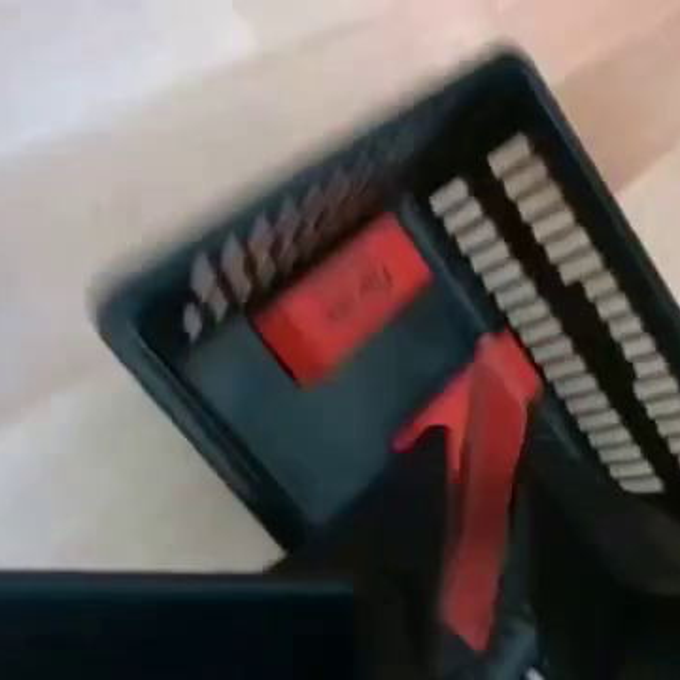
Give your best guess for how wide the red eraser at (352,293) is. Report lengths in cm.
2.2 cm
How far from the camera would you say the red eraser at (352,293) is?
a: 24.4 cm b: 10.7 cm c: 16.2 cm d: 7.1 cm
c: 16.2 cm
